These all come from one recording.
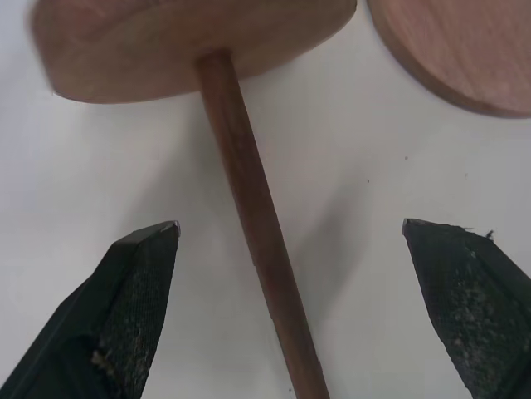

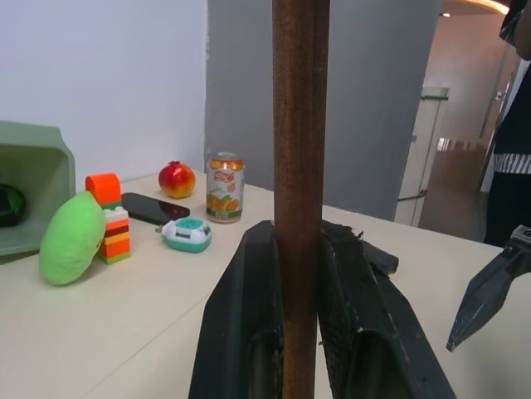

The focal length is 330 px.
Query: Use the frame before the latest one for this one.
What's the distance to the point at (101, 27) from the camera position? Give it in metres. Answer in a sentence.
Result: The image puts the point at (101, 27) at a depth of 0.067m.
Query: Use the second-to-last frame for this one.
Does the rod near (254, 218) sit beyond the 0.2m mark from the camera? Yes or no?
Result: No.
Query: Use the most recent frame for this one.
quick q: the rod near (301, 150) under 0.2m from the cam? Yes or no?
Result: Yes.
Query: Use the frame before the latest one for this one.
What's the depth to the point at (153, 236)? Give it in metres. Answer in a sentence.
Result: The camera sees the point at (153, 236) at a depth of 0.084m.
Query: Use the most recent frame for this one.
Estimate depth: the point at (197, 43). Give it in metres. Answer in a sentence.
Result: The point at (197, 43) lies at roughly 0.783m from the camera.
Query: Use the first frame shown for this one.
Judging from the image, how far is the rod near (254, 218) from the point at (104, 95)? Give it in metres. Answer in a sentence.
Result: The distance separating the rod near (254, 218) and the point at (104, 95) is roughly 0.064m.
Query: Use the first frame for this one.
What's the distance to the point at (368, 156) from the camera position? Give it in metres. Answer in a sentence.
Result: From where the picture was taken, the point at (368, 156) is about 0.147m away.
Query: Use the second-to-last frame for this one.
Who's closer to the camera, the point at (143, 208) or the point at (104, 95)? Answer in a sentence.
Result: Comparing the point at (143, 208) and the point at (104, 95), the smaller distance from the camera belongs to the point at (104, 95).
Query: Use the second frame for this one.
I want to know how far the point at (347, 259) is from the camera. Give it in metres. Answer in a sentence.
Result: From where the picture was taken, the point at (347, 259) is about 0.075m away.
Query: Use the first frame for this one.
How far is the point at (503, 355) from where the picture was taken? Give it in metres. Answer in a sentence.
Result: The distance between the lens and the point at (503, 355) is 0.061m.
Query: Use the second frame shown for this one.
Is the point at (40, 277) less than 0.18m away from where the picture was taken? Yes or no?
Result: No.
